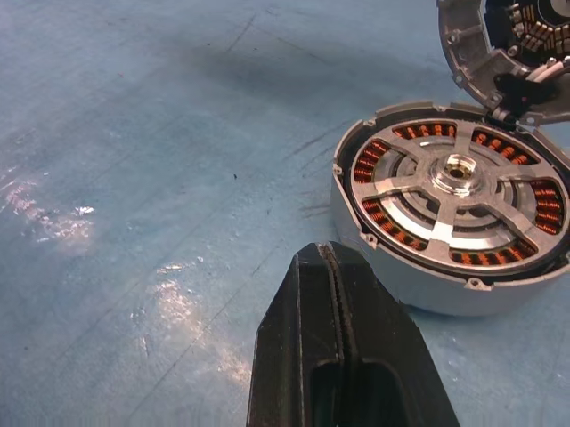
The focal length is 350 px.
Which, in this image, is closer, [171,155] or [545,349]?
[545,349]

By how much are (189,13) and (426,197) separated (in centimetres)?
26.9

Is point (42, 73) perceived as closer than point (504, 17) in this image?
No

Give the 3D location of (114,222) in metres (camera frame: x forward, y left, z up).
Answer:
(0.168, 0.081, -0.003)

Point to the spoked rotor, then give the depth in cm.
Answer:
[456, 192], 13.5 cm

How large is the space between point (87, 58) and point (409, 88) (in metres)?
0.23

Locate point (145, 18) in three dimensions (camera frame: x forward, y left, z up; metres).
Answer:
(0.297, 0.117, 0.170)

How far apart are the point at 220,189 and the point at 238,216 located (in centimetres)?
2.0

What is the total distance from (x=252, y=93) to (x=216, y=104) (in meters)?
0.02

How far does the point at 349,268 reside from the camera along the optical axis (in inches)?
3.06

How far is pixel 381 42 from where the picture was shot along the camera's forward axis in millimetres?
258

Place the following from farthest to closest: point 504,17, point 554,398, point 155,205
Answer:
point 155,205 → point 504,17 → point 554,398

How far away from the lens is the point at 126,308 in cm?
14.2

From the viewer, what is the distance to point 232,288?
0.14m

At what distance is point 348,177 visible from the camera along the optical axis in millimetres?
144

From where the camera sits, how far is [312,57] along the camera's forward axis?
0.820ft

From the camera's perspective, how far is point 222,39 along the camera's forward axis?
0.884 ft

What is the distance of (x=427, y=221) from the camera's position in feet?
0.43
